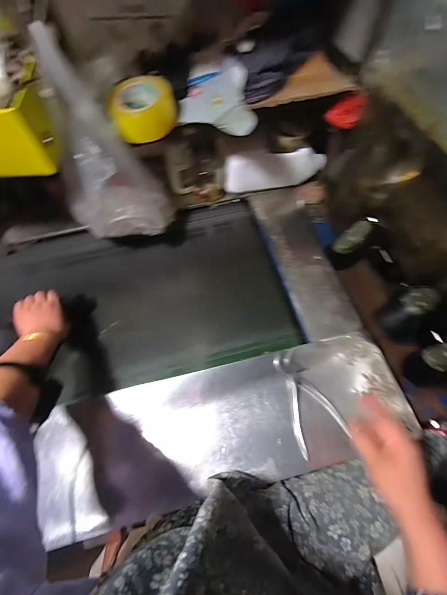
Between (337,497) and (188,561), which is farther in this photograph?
(337,497)

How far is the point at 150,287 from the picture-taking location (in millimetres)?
753

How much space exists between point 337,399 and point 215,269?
1.591 feet

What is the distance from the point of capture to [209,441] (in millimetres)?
519

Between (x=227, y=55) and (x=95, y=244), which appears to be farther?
(x=95, y=244)

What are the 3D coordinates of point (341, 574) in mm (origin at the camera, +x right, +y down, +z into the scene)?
(179, 421, 420)

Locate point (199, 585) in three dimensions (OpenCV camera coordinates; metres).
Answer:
(-0.021, 0.243, 0.232)

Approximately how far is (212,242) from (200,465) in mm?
581

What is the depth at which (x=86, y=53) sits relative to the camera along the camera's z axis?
1.870 ft

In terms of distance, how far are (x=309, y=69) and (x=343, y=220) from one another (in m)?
0.36

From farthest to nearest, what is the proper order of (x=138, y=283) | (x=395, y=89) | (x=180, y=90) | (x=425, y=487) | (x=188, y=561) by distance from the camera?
(x=138, y=283)
(x=180, y=90)
(x=395, y=89)
(x=425, y=487)
(x=188, y=561)

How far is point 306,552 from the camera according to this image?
1.315ft

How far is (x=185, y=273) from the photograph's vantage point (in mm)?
815

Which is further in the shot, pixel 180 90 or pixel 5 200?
pixel 5 200

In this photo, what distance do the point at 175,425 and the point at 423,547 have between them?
38.5cm

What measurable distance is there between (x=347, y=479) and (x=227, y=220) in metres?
0.69

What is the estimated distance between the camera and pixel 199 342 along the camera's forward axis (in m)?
0.80

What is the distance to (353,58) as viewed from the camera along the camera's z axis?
56.7 cm

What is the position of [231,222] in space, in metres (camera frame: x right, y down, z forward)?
(0.024, -0.231, 0.844)

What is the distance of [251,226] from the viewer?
84.6 centimetres

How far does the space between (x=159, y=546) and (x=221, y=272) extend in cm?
67.0

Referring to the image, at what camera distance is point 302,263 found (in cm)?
71.4

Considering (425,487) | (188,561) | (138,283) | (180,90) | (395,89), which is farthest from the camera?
(138,283)
